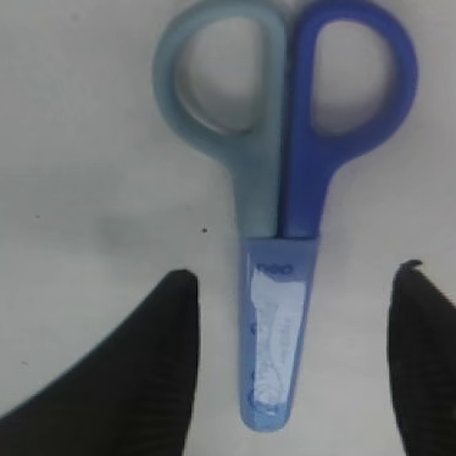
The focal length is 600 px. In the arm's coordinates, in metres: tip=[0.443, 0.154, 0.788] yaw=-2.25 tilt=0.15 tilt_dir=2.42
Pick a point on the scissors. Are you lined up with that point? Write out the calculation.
Scissors: pixel (282, 162)
Going straight down, the gripper lands at: (295, 255)
Gap right in the image: about -0.004 m
Gap up in the image: about 0.022 m
Image right, in the arm's axes = (cos(yaw), sin(yaw)) = (cos(-2.25), sin(-2.25)) = (-0.628, -0.778)
Image up, in the arm's axes = (-sin(yaw), cos(yaw)) = (0.778, -0.628)
Move = gap right * image right + gap up * image up = -0.004 * (-0.628, -0.778) + 0.022 * (0.778, -0.628) = (0.020, -0.011) m
Goal = tip + move = (0.443, 0.154) + (0.020, -0.011) = (0.463, 0.143) m
Length of the move = sqrt(0.020^2 + (-0.011)^2) = 0.023 m
Lined up (within 0.02 m)? 0.023 >= 0.02, so no
